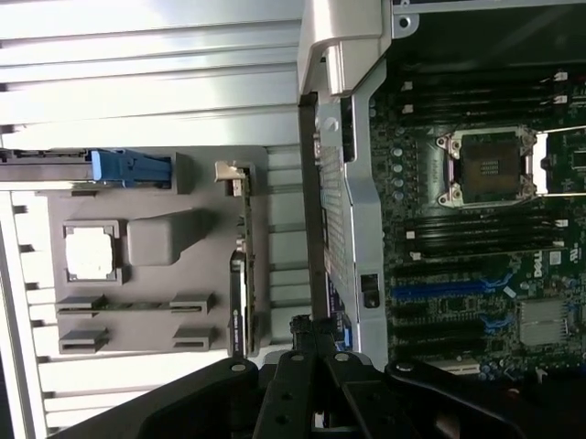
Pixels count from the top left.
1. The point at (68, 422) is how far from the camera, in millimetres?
389
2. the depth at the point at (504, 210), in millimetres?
349
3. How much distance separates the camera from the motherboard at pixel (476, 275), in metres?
0.356
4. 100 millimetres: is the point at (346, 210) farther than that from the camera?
Yes
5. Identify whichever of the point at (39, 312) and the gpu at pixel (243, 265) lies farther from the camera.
point at (39, 312)
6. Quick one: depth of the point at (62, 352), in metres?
0.345
